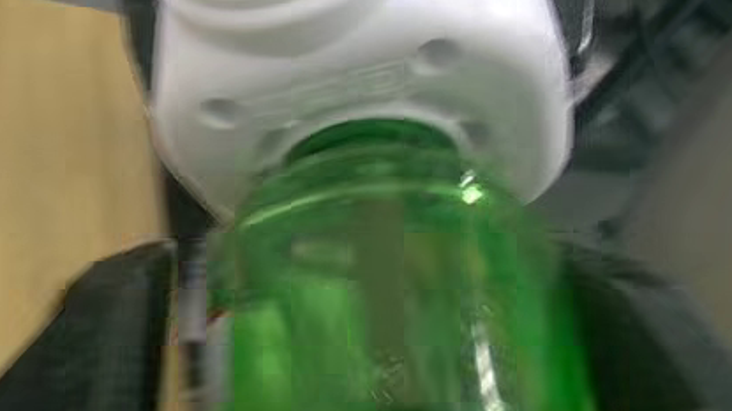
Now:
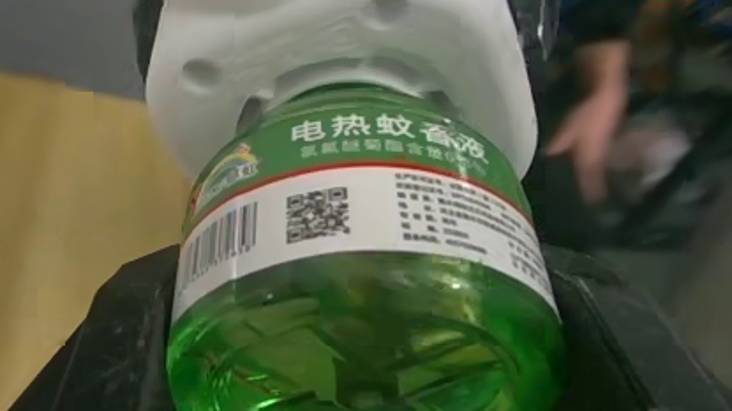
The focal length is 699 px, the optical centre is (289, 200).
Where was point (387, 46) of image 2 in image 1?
moved
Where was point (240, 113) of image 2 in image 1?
moved
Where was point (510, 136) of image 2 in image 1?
moved
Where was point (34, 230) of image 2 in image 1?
out of view
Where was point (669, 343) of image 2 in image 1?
on the gripper
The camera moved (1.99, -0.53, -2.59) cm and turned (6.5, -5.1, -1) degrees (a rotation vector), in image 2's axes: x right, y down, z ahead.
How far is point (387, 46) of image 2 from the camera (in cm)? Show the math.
In image 1: it moved, so can't triangulate
Estimated depth ≈ 8.7 cm
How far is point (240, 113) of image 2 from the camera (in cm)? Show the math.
In image 1: it moved, so can't triangulate
Estimated depth ≈ 9.5 cm
